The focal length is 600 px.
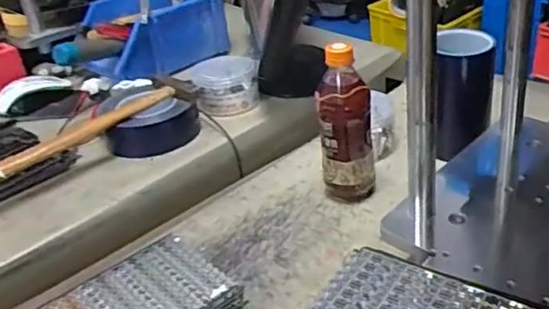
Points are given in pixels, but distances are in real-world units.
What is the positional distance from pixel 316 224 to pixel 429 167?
218 mm

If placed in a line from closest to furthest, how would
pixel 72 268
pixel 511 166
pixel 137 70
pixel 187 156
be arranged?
pixel 511 166 < pixel 72 268 < pixel 187 156 < pixel 137 70

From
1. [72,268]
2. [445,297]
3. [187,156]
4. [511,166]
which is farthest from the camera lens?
[187,156]

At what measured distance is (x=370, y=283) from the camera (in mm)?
465

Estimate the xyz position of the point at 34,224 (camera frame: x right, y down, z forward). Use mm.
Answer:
(-276, 81, 772)

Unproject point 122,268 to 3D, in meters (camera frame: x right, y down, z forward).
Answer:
(-0.144, 0.110, 0.628)

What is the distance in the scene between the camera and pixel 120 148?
905 mm

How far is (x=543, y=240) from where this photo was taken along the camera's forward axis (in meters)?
0.80

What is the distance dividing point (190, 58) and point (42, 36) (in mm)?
265

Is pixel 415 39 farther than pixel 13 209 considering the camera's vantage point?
No

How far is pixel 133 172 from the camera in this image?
859mm

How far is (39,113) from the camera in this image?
3.509ft

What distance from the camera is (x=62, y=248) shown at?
754 mm

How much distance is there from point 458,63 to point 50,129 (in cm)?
64.7

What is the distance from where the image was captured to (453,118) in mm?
760

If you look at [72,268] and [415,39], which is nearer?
[415,39]

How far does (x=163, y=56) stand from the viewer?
1.11m

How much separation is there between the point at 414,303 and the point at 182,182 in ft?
1.57

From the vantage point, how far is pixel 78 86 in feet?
3.72

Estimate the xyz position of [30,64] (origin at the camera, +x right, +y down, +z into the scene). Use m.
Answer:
(-0.448, -0.172, 1.217)

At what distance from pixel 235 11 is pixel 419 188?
2.598 ft

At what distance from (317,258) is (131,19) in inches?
23.83

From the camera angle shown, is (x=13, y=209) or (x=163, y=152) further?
(x=163, y=152)
